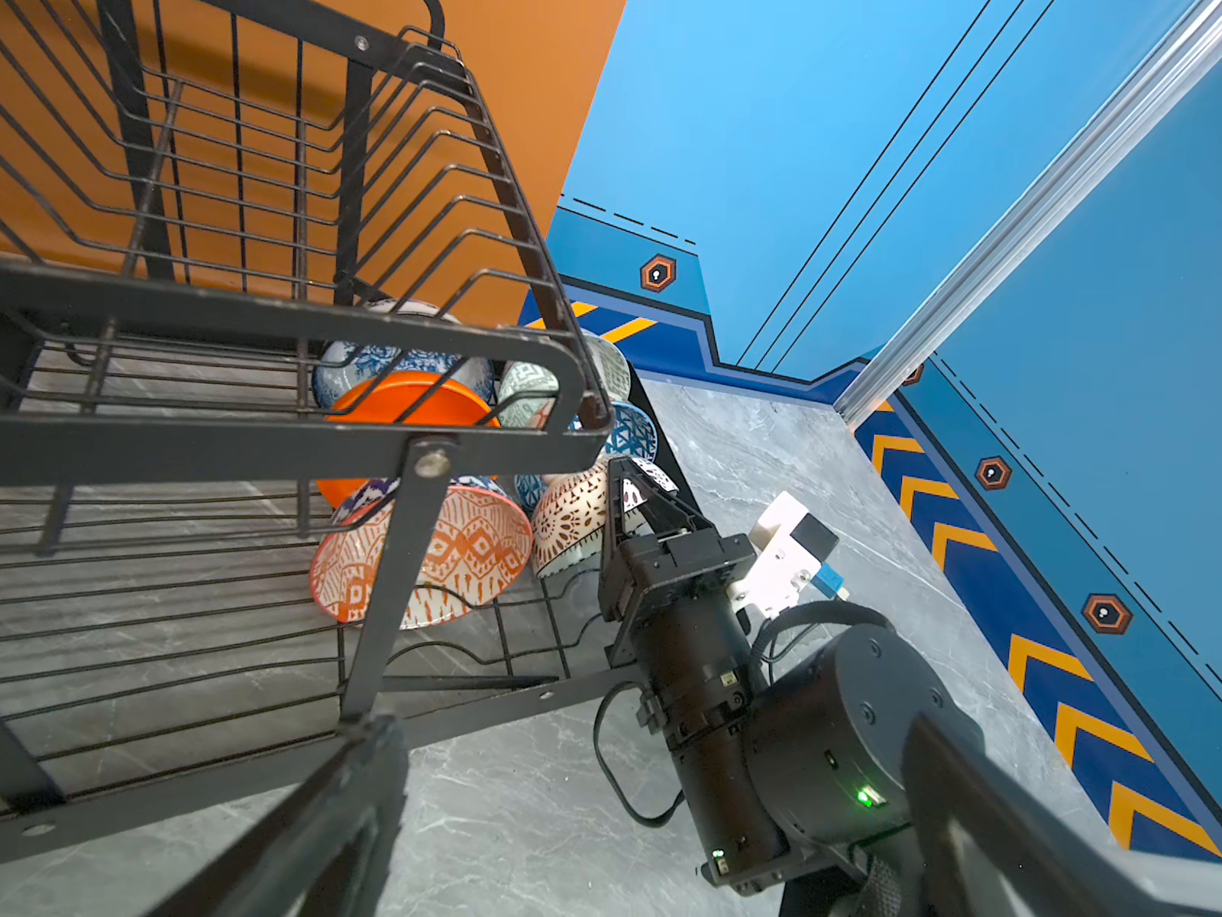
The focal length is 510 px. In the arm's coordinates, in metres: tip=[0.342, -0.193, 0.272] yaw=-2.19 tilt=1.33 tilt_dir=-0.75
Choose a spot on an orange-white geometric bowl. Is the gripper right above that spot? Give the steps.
Orange-white geometric bowl: pixel (460, 555)
Going straight down, the gripper lands: below the picture
Error right in the picture ~ -0.029 m
Error up in the picture ~ 0.181 m
Picture right, in the arm's axes = (cos(yaw), sin(yaw)) = (cos(-2.19), sin(-2.19)) = (-0.580, -0.814)
Picture up, in the arm's axes = (-sin(yaw), cos(yaw)) = (0.814, -0.580)
Move = error right * picture right + error up * picture up = -0.029 * (-0.580, -0.814) + 0.181 * (0.814, -0.580) = (0.164, -0.081) m
New position = tip + move = (0.342, -0.193) + (0.164, -0.081) = (0.506, -0.274) m
Distance to move = sqrt(0.164**2 + (-0.081)**2) = 0.183 m
Lined up (within 0.02 m)? 0.183 >= 0.02, so no
